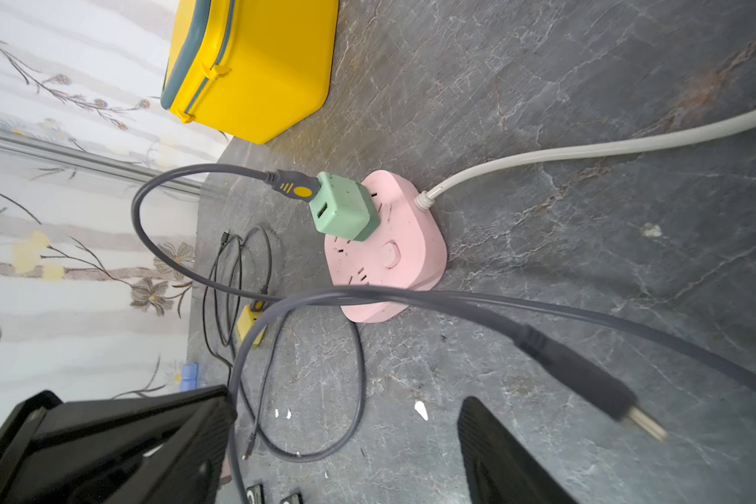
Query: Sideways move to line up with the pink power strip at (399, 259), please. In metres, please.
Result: Maybe 0.042 m right.
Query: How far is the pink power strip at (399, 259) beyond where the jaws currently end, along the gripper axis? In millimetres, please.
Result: 120 mm or so.
